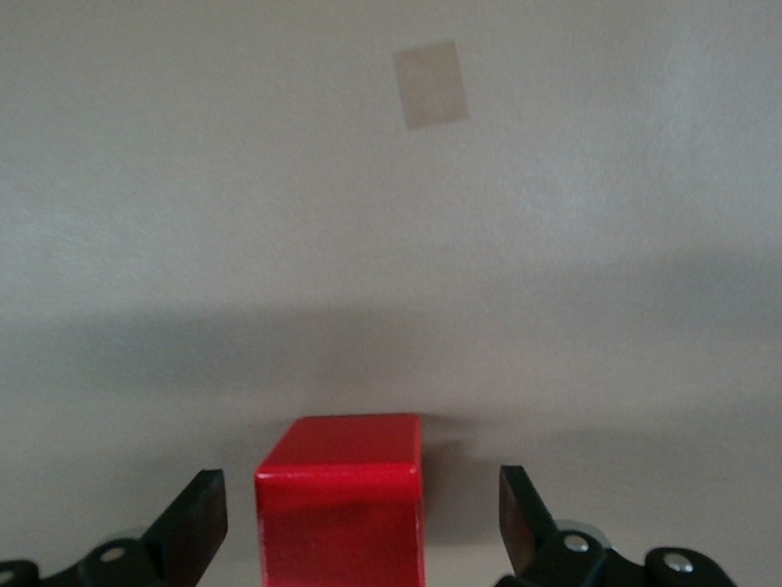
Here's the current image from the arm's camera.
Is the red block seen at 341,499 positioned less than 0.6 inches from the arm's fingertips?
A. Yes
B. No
B

